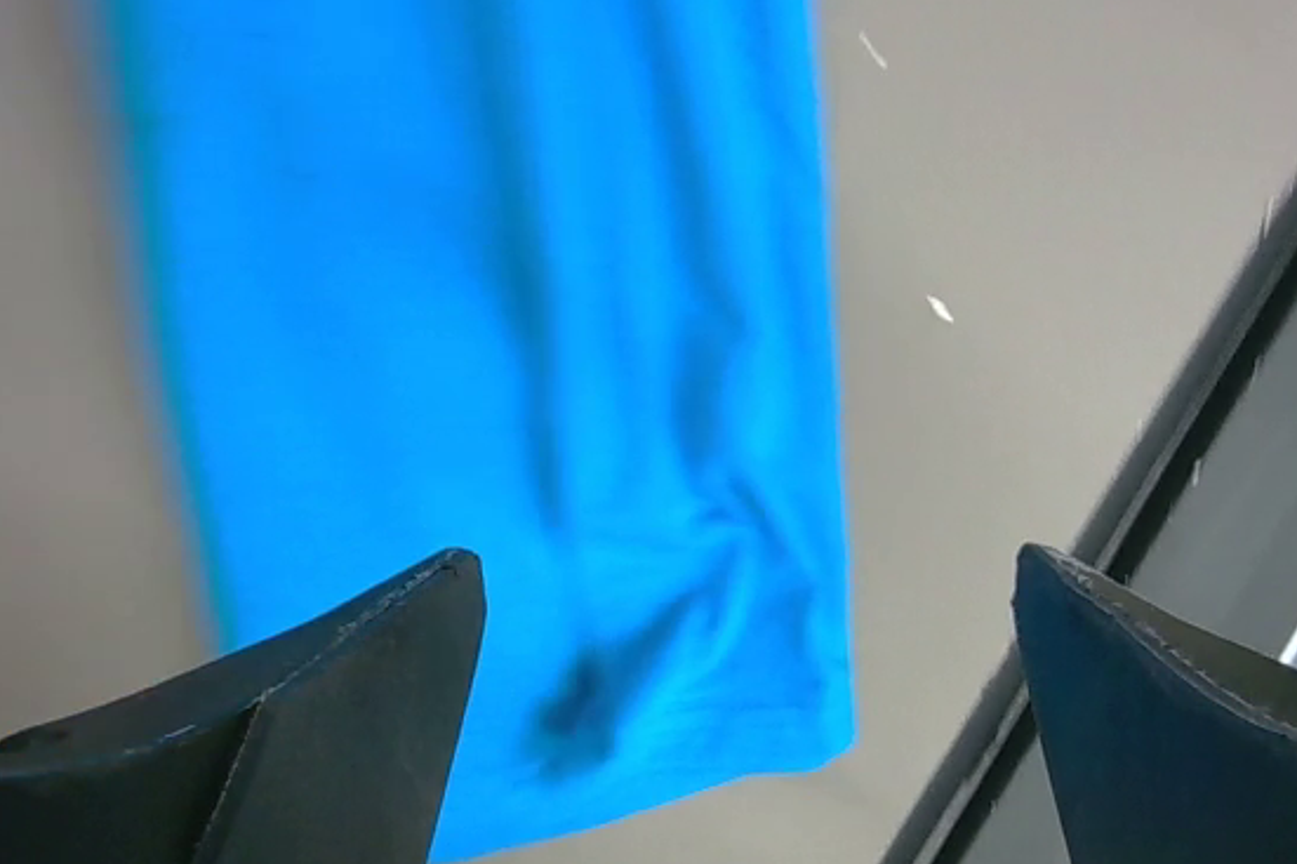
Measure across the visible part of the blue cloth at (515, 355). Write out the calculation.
Physical span ≈ 19.2 cm
Opposite edges: (163, 381), (830, 333)
Span in pixels = √((830 − 163)² + (381 − 333)²) = 669 px
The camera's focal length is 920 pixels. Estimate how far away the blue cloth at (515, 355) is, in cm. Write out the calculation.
Depth = focal length × physical span ÷ span in pixels = 920 × 19.2 ÷ 669 = 26.4 cm
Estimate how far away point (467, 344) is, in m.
0.26
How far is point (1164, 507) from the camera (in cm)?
40.5
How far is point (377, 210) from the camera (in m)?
0.24
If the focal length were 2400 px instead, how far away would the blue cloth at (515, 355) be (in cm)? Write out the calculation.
Depth = focal length × physical span ÷ span in pixels = 2400 × 19.2 ÷ 669 = 68.9 cm
